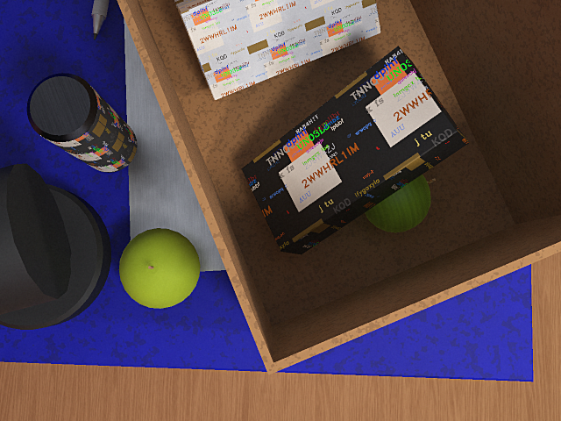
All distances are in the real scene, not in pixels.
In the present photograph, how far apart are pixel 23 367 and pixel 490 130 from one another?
48.81 inches

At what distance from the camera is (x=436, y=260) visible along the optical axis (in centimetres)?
49.8

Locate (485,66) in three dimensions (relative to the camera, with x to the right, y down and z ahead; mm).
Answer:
(171, -121, 475)

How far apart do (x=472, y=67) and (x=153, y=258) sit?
0.322 meters

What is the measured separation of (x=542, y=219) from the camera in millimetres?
478

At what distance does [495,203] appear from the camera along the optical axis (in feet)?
1.777

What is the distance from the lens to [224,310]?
528mm

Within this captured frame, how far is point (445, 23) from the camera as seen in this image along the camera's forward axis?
51.1 centimetres

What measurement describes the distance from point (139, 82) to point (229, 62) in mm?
104

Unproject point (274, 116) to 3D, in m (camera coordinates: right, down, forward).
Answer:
(-0.006, -0.092, 0.547)

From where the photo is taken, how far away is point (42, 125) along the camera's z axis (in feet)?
1.335

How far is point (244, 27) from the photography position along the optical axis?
48.8cm

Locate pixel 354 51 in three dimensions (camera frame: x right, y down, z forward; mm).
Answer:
(73, -157, 556)

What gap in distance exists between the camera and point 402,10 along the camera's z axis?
56.2cm

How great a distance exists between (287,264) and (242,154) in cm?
11.4

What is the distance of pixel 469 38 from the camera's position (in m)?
0.482
